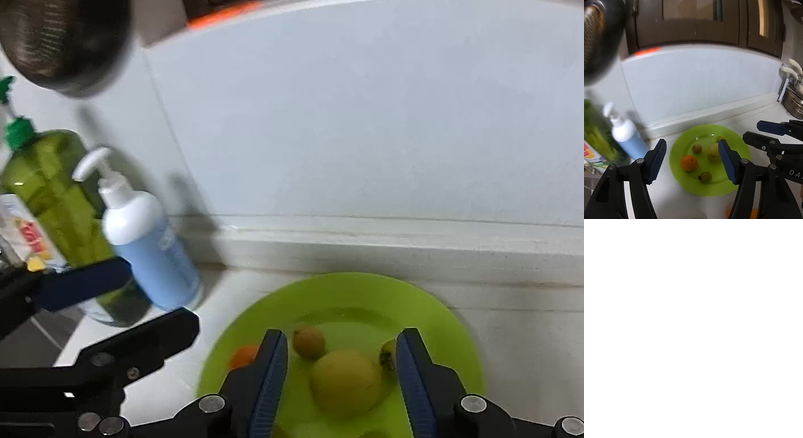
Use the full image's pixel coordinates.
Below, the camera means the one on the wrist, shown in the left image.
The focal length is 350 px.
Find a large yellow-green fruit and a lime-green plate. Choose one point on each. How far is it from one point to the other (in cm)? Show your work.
Large yellow-green fruit: pixel (346, 381), depth ≈ 21.3 cm
Lime-green plate: pixel (439, 319), depth ≈ 26.8 cm
Gap across the image ≈ 8.0 cm
Depth gap = 26.8 - 21.3 = 5.5 cm
Straight-line distance = sqrt(gap across the image^2 + depth gap^2) = sqrt(8.0^2 + 5.5^2) = 9.7 cm
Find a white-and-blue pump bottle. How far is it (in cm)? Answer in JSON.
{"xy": [151, 240], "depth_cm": 27.0}
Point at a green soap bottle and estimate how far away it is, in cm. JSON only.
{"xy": [49, 189], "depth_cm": 22.2}
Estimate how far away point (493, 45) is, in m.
0.182
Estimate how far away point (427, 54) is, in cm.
19.9
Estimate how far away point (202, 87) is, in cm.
24.8
